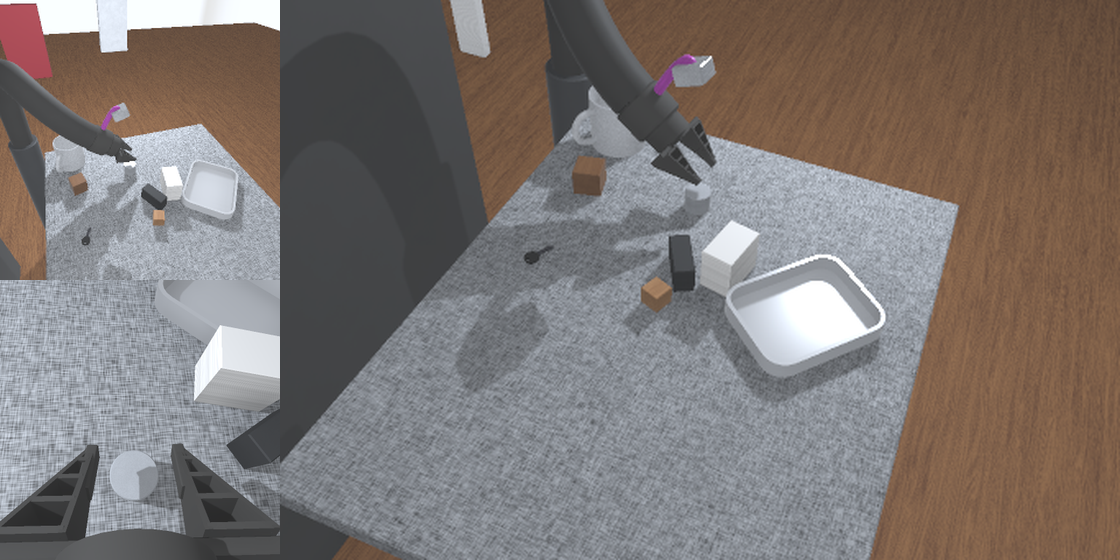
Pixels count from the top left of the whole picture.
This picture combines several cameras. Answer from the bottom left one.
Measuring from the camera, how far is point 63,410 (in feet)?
0.641

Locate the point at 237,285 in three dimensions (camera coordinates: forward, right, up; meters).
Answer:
(0.278, 0.127, 0.176)

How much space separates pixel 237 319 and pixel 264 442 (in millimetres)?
167

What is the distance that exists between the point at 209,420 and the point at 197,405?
19 mm

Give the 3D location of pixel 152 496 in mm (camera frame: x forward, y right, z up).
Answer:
(178, 11, -64)

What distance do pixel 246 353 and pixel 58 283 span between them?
0.733ft

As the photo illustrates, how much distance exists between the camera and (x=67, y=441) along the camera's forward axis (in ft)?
0.611

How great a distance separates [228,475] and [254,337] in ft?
0.391

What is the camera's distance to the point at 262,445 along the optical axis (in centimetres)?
16.5

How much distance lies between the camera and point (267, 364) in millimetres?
164

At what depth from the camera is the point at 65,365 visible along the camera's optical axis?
0.695ft

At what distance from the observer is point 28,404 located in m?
0.194

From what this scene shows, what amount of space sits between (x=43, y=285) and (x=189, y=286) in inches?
6.91

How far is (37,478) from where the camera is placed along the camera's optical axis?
17.3 centimetres

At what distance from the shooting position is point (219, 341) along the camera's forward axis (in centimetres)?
17.1

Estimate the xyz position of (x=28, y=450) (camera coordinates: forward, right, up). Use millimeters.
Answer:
(180, -94, -26)

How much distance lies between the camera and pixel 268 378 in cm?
16.3
